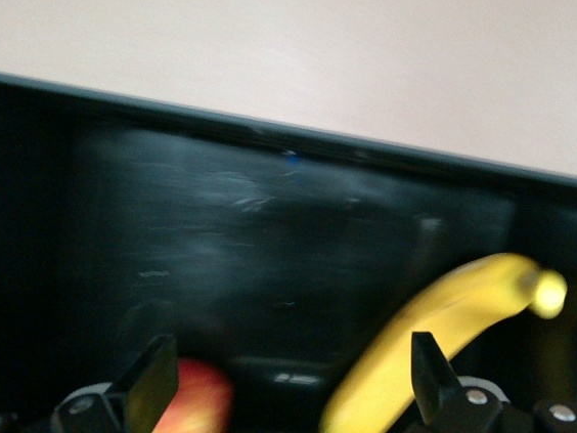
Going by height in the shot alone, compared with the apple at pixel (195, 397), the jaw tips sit higher.
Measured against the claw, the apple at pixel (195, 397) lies left.
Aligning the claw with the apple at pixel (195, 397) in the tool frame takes 68 millimetres left and 72 millimetres down.
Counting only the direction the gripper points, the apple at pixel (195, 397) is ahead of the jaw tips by 74 millimetres.
